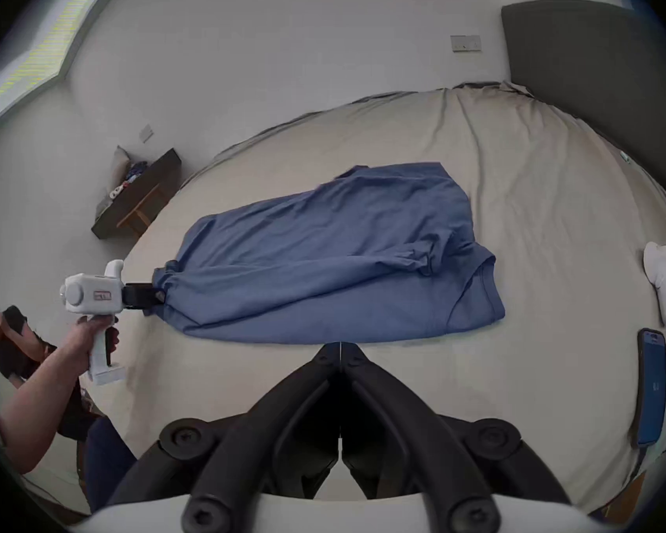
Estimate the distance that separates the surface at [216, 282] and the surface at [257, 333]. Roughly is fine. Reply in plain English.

Straight line: 15 cm.

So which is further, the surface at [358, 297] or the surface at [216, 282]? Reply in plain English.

I'd go with the surface at [216, 282].

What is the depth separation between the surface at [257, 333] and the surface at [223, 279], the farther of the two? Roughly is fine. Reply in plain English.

by 8 cm

